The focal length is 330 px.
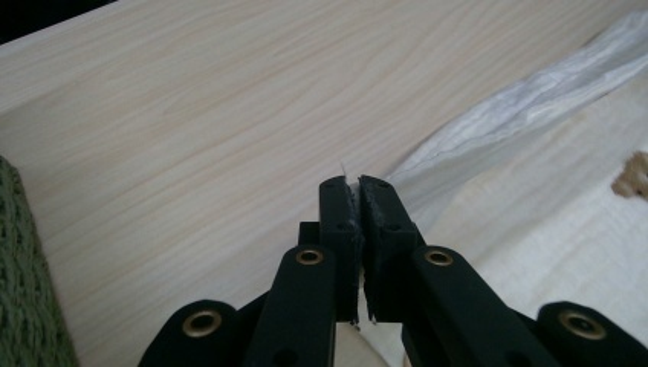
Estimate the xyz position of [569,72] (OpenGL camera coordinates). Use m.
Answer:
(0.184, 0.084, -0.247)

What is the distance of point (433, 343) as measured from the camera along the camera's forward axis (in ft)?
0.212

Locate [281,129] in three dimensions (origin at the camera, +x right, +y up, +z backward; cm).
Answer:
(-3.0, 3.8, -23.4)

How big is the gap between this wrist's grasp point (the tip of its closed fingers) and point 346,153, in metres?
0.111

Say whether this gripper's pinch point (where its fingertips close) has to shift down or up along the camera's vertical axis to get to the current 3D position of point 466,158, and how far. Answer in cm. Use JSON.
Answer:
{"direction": "up", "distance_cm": 2.4}

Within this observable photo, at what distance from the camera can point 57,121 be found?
0.250m

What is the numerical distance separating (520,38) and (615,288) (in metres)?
0.202

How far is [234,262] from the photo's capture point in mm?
187

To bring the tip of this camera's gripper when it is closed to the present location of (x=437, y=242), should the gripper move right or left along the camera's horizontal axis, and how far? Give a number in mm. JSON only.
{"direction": "right", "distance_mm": 54}

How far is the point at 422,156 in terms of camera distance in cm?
21.5

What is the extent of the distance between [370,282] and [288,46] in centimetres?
24.5

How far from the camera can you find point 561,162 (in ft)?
0.685

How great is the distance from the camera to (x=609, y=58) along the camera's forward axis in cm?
25.2

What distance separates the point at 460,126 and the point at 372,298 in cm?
17.8

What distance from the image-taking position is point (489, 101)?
23.7cm

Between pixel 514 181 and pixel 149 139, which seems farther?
pixel 149 139

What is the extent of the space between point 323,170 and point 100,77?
0.686 feet

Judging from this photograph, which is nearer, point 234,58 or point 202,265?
point 202,265

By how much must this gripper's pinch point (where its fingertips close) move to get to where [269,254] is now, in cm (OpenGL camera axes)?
(-4.0, -3.3, -7.5)

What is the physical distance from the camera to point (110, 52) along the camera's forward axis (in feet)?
0.943

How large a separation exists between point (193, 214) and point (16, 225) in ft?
0.303

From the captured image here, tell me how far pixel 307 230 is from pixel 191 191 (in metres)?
0.145

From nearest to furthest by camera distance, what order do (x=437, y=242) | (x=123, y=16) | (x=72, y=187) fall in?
(x=437, y=242), (x=72, y=187), (x=123, y=16)

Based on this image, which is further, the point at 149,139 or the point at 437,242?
the point at 149,139

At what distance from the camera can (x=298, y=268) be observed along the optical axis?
7.0cm

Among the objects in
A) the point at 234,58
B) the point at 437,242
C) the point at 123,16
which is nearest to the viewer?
the point at 437,242

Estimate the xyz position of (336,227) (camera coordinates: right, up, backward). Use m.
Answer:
(0.003, -0.011, -0.082)
